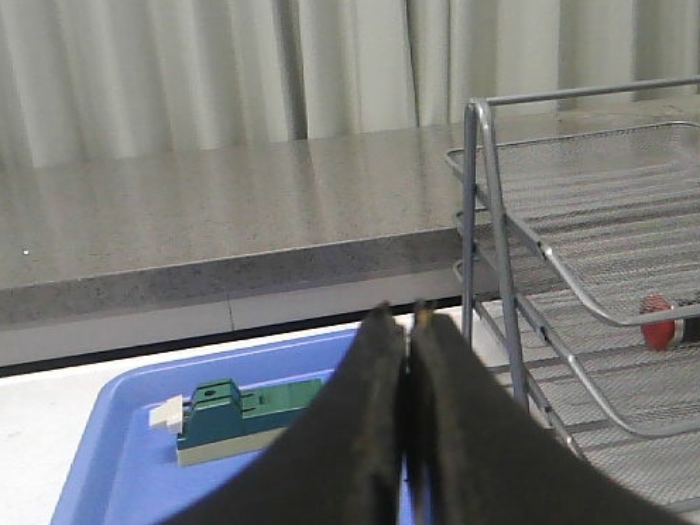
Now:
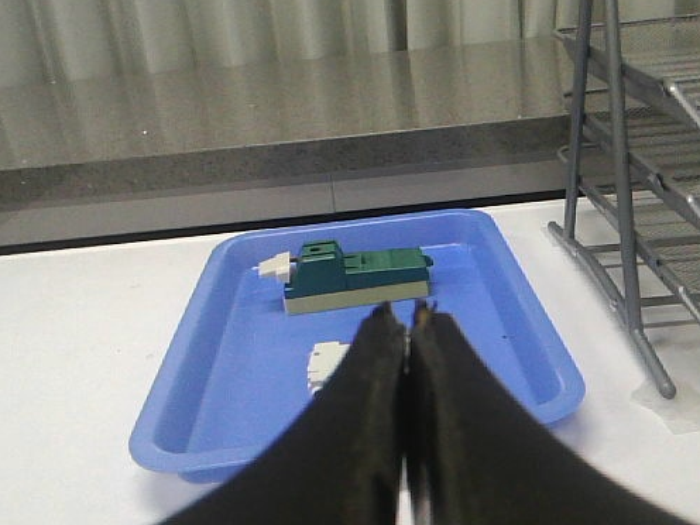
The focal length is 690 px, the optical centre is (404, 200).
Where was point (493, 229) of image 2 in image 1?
hidden
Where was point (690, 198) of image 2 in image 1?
[571, 357]
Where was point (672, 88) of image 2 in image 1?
[548, 251]
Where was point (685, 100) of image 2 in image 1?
[561, 267]
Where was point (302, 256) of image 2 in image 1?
[196, 401]
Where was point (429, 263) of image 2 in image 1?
hidden
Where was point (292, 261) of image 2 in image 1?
[185, 406]
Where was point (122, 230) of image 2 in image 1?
out of view
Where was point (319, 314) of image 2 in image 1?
[215, 462]
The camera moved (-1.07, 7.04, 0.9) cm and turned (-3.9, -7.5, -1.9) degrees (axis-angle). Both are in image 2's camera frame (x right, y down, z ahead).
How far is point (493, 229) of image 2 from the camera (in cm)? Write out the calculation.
In image 1: hidden, so can't triangulate
Depth ~ 62.7 cm
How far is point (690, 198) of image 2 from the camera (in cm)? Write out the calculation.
In image 1: (571, 357)
Lens distortion: small
Corrected for the turn = (571, 357) rotated by (3.9, 7.5, 1.9) degrees = (663, 321)
Shift in y = 321 - 198 = 123 px
Pixels from centre = 321 - 200 = 121 px
Depth = (focal length * move down - pixels from centre * move ahead) / shift = (690 * 7.04 - 121 * 0.9) / 123 = (4857.6 - 108.9) / 123 = 4748.7 / 123 = 38.6 cm
